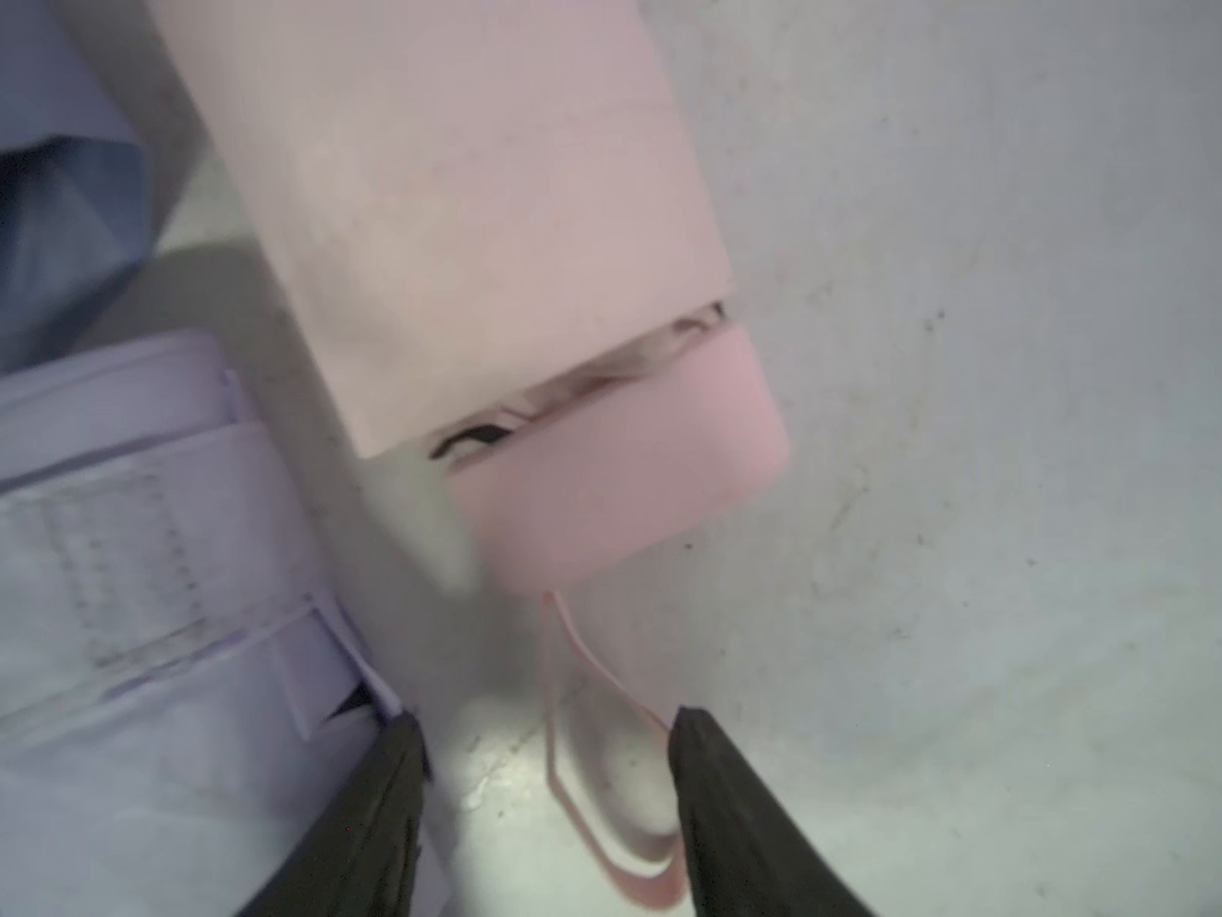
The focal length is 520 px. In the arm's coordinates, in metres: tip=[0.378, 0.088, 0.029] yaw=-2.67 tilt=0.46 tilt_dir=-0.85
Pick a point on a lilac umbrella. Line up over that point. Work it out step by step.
Lilac umbrella: at (100, 595)
Going straight down, the gripper lands at: (555, 709)
Error right in the picture: about -0.066 m
Error up in the picture: about 0.030 m
Picture right, in the arm's axes = (cos(yaw), sin(yaw)) = (cos(-2.67), sin(-2.67)) = (-0.891, -0.454)
Picture up, in the arm's axes = (-sin(yaw), cos(yaw)) = (0.454, -0.891)
Move = error right * picture right + error up * picture up = -0.066 * (-0.891, -0.454) + 0.030 * (0.454, -0.891) = (0.072, 0.003) m
Target = tip + move = (0.378, 0.088) + (0.072, 0.003) = (0.450, 0.091) m
Distance to move = sqrt(0.072^2 + 0.003^2) = 0.072 m
Lined up before the move (within 0.02 m)? 0.072 >= 0.02, so no
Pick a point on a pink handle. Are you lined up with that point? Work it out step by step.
Pink handle: at (661, 887)
Going straight down, the gripper lands at: (555, 709)
Error right in the picture: about 0.022 m
Error up in the picture: about -0.035 m
Picture right, in the arm's axes = (cos(yaw), sin(yaw)) = (cos(-2.67), sin(-2.67)) = (-0.891, -0.454)
Picture up, in the arm's axes = (-sin(yaw), cos(yaw)) = (0.454, -0.891)
Move = error right * picture right + error up * picture up = 0.022 * (-0.891, -0.454) + (-0.035) * (0.454, -0.891) = (-0.035, 0.021) m
Target = tip + move = (0.378, 0.088) + (-0.035, 0.021) = (0.343, 0.109) m
Distance to move = sqrt((-0.035)^2 + 0.021^2) = 0.041 m
Lined up (within 0.02 m)? 0.041 >= 0.02, so no
